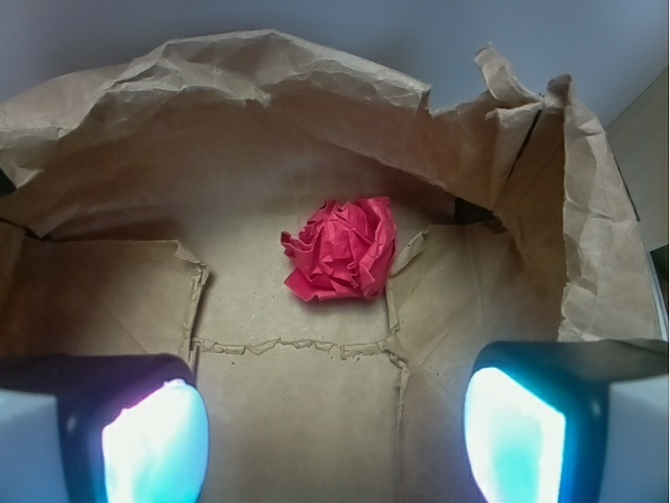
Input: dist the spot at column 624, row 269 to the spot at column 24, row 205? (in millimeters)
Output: 232 mm
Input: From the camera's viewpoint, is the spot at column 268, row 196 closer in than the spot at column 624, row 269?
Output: no
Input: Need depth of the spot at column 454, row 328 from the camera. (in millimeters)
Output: 184 mm
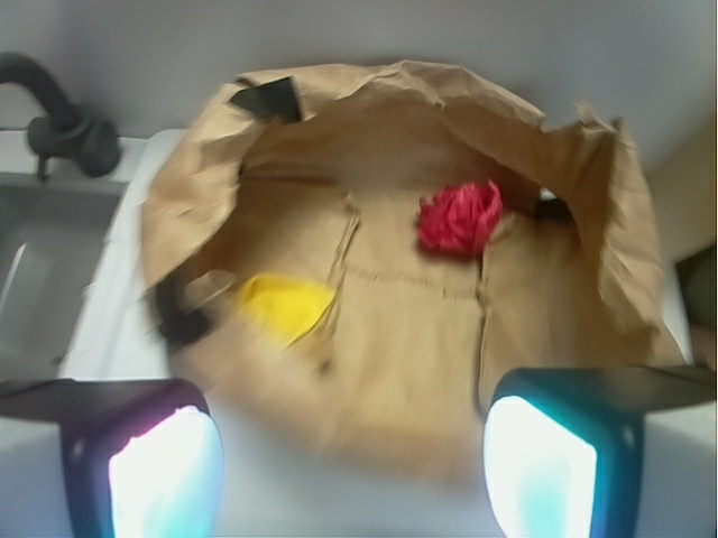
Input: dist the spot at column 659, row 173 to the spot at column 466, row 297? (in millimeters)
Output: 185 mm
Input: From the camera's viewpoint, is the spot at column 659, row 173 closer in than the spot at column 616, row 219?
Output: no
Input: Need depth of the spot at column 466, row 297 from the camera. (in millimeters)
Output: 273 mm
